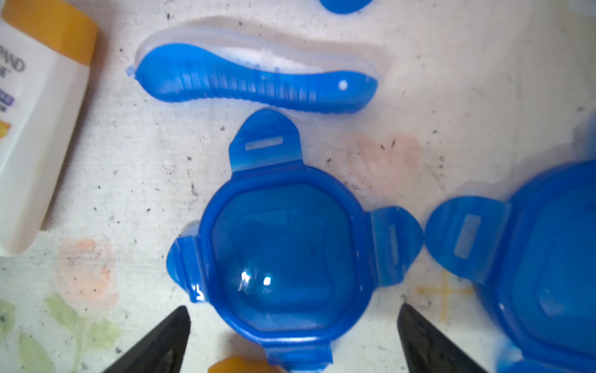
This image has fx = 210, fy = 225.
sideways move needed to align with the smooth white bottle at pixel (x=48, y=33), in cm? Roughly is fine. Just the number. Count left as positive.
+11
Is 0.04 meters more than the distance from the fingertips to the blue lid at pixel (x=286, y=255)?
yes
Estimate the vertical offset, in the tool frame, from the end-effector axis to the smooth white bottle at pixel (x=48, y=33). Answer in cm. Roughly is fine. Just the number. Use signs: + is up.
+11
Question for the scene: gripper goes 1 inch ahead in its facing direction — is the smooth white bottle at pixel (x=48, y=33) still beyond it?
yes
